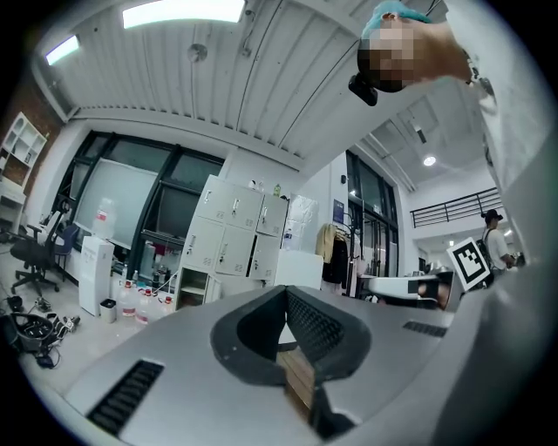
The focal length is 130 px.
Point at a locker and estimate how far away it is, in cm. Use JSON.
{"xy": [274, 208], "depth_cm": 140.9}
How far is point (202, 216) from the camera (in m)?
1.107
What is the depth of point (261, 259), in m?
1.205
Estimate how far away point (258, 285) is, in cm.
119.4
